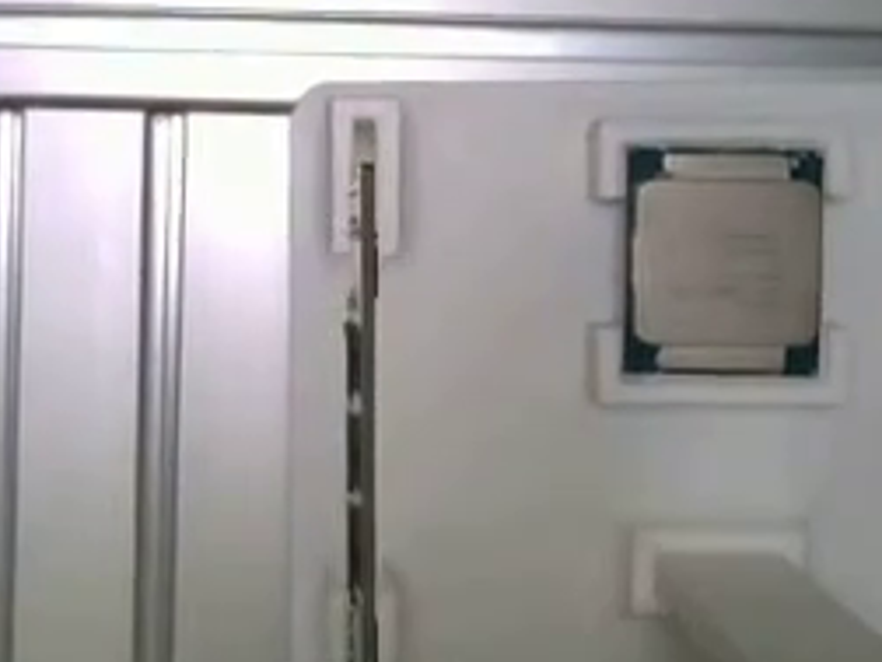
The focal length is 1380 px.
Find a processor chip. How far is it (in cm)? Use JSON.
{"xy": [726, 222], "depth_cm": 31.2}
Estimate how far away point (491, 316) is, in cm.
32.7
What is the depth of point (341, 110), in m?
0.31
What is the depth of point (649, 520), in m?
0.33
